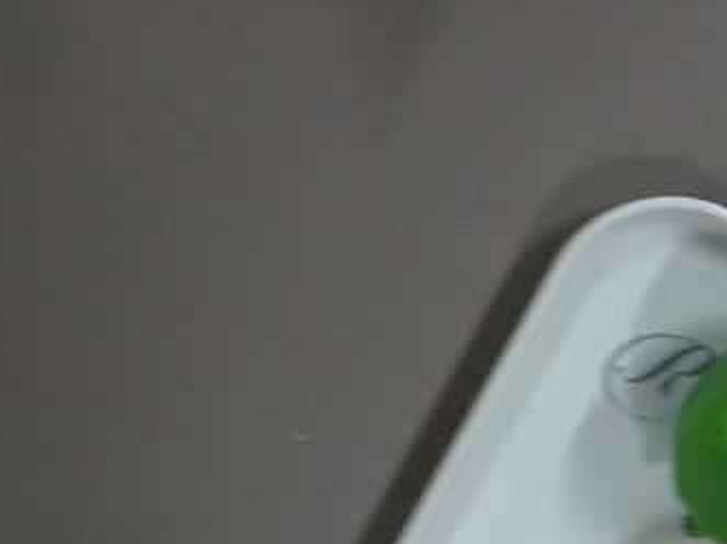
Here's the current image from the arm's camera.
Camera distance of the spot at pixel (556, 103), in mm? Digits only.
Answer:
280
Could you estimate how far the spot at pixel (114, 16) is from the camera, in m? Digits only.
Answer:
0.27
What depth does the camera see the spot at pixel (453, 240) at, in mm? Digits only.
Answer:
286
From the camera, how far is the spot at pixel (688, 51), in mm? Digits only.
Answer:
279
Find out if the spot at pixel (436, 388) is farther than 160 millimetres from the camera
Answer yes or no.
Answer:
yes
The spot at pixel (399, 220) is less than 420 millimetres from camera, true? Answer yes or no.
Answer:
yes
